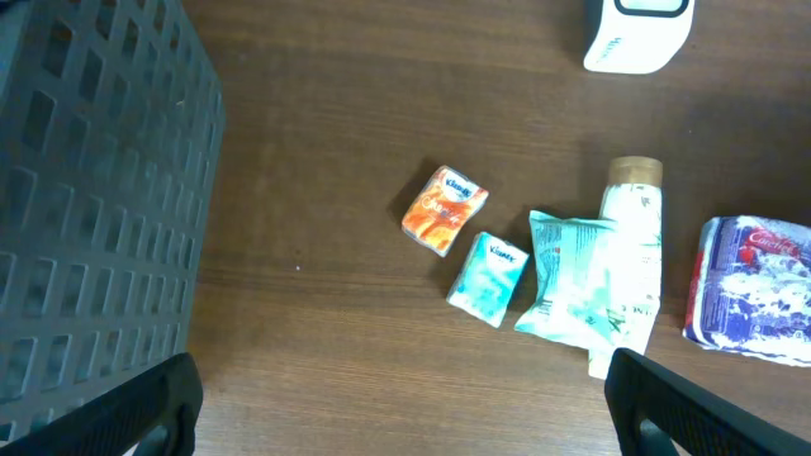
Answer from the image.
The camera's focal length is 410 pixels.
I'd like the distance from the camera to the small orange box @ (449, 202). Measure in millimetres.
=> Around 396mm
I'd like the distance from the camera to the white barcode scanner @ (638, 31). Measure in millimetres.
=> Around 403mm
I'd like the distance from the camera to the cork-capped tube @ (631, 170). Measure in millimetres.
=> Around 389mm
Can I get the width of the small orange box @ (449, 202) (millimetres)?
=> Around 50mm
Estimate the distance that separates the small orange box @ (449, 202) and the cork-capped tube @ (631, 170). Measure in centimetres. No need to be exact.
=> Around 18cm
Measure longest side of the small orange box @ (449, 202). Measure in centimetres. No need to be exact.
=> Around 8cm
